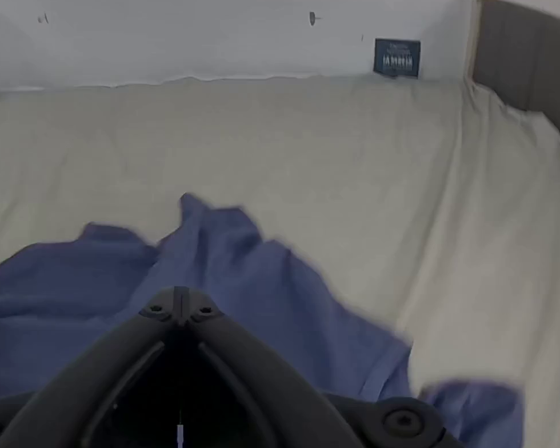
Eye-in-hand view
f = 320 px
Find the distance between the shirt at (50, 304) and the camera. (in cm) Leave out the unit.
29.1
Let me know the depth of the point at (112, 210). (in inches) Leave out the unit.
16.9
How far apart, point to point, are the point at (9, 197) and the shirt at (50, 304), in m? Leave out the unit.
0.275
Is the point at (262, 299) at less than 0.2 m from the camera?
no
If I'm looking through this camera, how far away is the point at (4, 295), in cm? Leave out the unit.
27.8
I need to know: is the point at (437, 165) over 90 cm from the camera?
no
